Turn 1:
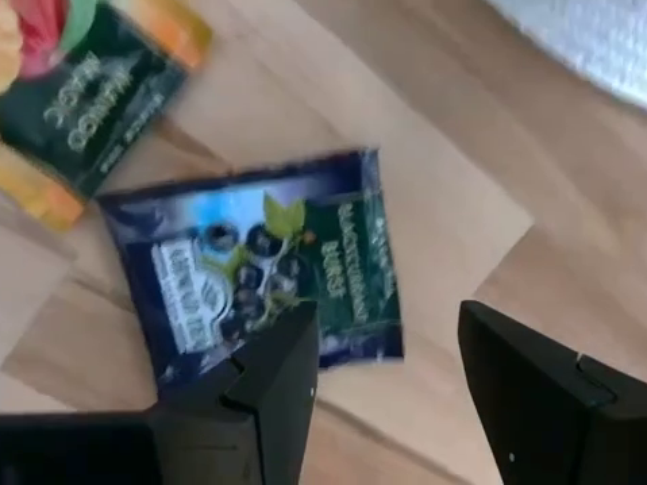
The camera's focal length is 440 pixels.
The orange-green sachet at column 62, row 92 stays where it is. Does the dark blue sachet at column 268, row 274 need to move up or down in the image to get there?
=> Up.
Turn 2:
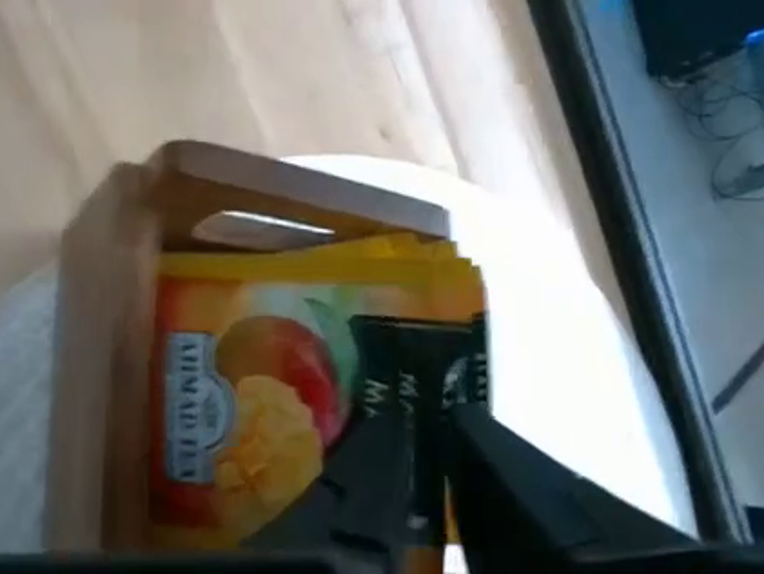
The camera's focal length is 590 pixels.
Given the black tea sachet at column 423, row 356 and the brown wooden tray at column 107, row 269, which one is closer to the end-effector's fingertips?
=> The black tea sachet.
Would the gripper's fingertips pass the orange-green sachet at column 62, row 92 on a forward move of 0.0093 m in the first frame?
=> Nope.
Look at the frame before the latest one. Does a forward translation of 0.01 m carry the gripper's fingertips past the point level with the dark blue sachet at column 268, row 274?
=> Nope.
